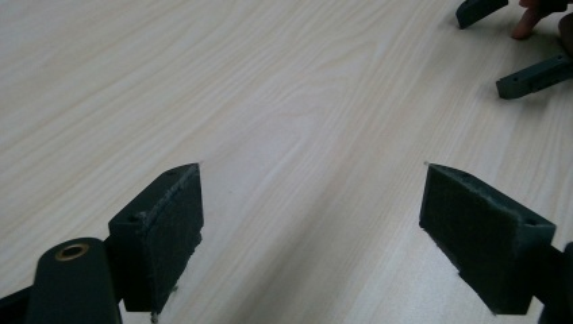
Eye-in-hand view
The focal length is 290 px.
**Quick sanity check: pixel (404, 154) more than 290 mm out from the camera?
A) Yes B) No**
B

**does pixel (458, 192) exceed 200 mm in distance from the camera
A) Yes B) No**
B

**what is distance of pixel (149, 285) to the camera
A) 66 mm B) 37 mm**
A

**Does pixel (129, 254) lie beyond 100 mm of the camera?
A) No B) Yes**
A

